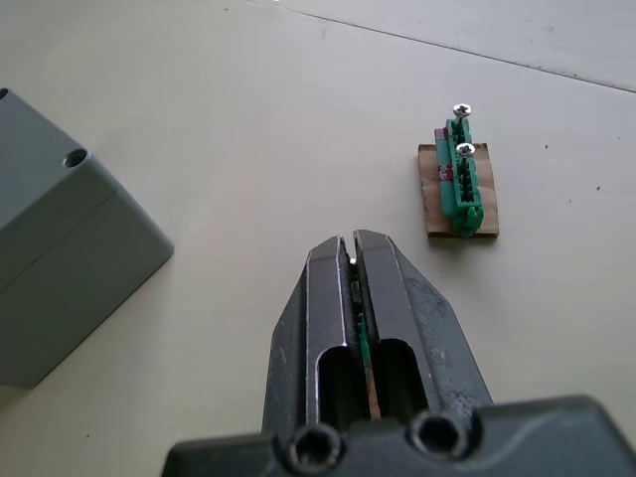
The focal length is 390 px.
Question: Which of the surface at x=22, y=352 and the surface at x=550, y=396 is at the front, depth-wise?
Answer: I'd say the surface at x=550, y=396.

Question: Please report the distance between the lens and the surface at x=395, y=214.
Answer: Around 16.0 centimetres.

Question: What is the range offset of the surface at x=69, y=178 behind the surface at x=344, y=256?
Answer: About 2.3 centimetres further away.

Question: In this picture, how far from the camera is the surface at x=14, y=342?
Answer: Somewhere near 12.9 centimetres.

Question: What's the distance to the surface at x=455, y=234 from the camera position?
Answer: It's 14.7 centimetres away.

